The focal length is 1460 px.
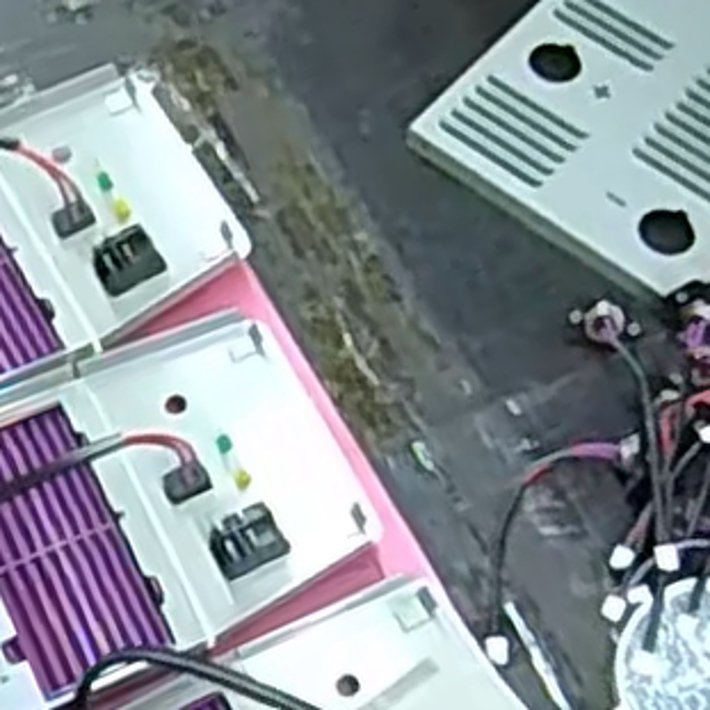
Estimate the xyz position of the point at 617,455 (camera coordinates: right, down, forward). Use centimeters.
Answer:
(12.6, 4.8, 70.8)

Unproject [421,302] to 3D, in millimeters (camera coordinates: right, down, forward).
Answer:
(34, -27, 760)

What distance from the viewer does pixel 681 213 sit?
31.06 inches

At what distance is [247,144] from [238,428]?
7.82 inches

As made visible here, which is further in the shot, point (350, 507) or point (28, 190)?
point (28, 190)

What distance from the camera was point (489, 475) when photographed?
2.334 feet

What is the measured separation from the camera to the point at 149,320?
70.8 centimetres

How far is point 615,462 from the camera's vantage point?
27.81 inches

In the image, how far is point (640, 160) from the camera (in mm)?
808

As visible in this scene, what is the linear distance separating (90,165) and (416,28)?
0.756ft

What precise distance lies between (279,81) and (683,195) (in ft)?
0.777

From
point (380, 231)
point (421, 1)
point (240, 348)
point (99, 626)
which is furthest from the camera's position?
point (421, 1)

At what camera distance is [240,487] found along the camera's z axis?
0.670 meters

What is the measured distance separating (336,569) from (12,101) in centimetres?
33.1

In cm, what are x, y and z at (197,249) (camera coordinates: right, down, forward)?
(-7.9, -5.2, 72.6)

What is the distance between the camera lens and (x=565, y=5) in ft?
2.843

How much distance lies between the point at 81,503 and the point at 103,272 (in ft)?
0.400

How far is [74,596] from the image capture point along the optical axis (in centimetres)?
65.0

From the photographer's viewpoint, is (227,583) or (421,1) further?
(421,1)

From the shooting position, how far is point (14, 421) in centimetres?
68.6

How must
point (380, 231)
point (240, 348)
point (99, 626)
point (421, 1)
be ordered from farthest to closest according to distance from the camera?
point (421, 1) > point (380, 231) > point (240, 348) > point (99, 626)

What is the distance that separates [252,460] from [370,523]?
0.214ft
